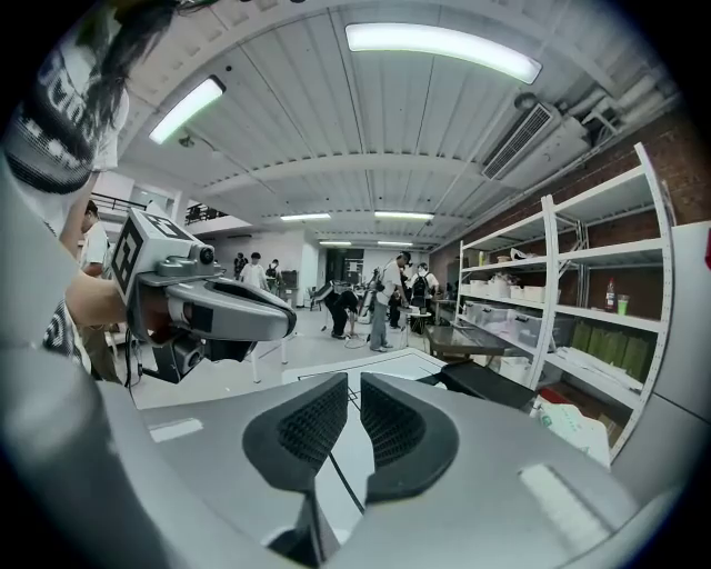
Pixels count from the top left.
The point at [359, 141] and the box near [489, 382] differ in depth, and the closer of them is the box near [489, 382].
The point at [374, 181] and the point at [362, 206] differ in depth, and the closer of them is the point at [374, 181].
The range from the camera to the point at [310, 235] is 5.32 meters.
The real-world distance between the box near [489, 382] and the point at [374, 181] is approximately 3.34 meters.
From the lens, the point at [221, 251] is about 5.02 meters away.
